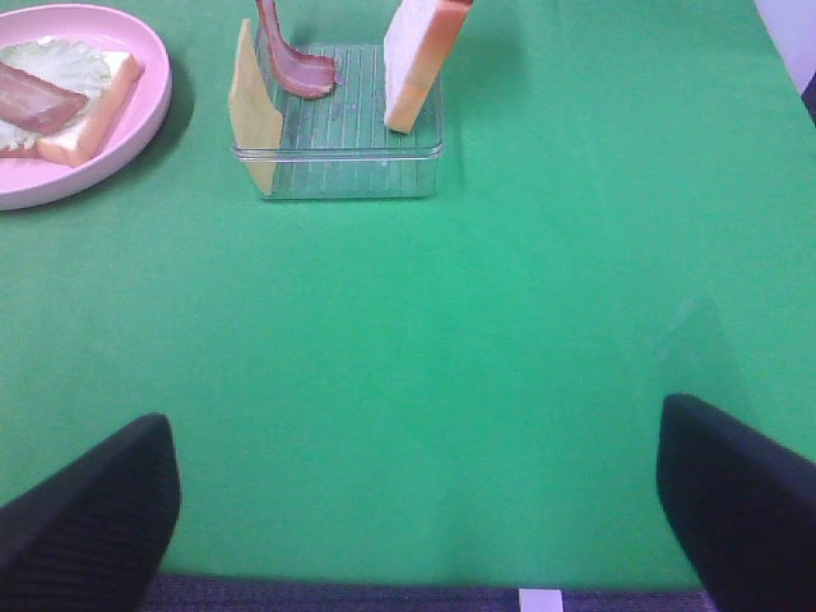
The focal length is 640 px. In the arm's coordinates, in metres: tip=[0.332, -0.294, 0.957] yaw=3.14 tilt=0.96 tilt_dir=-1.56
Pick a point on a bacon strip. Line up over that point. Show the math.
Bacon strip: at (35, 105)
Going straight down, the gripper lands at: (404, 609)
Gap right in the image ~ -0.257 m
Gap up in the image ~ 0.315 m
Image right, in the arm's axes = (cos(yaw), sin(yaw)) = (cos(3.14), sin(3.14)) = (-1.000, 0.002)
Image up, in the arm's axes = (-sin(yaw), cos(yaw)) = (-0.002, -1.000)
Move = gap right * image right + gap up * image up = -0.257 * (-1.000, 0.002) + 0.315 * (-0.002, -1.000) = (0.256, -0.316) m
Goal = tip + move = (0.332, -0.294) + (0.256, -0.316) = (0.588, -0.610) m
Length of the move = sqrt(0.256**2 + (-0.316)**2) = 0.407 m
Already lined up (within 0.02 m)? 0.407 >= 0.02, so no
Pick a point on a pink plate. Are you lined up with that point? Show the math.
Pink plate: at (29, 181)
Going straight down, the gripper lands at: (404, 609)
Gap right in the image ~ -0.254 m
Gap up in the image ~ 0.265 m
Image right, in the arm's axes = (cos(yaw), sin(yaw)) = (cos(3.14), sin(3.14)) = (-1.000, 0.002)
Image up, in the arm's axes = (-sin(yaw), cos(yaw)) = (-0.002, -1.000)
Move = gap right * image right + gap up * image up = -0.254 * (-1.000, 0.002) + 0.265 * (-0.002, -1.000) = (0.253, -0.266) m
Goal = tip + move = (0.332, -0.294) + (0.253, -0.266) = (0.585, -0.560) m
Length of the move = sqrt(0.253**2 + (-0.266)**2) = 0.367 m
Lined up (within 0.02 m)? 0.367 >= 0.02, so no
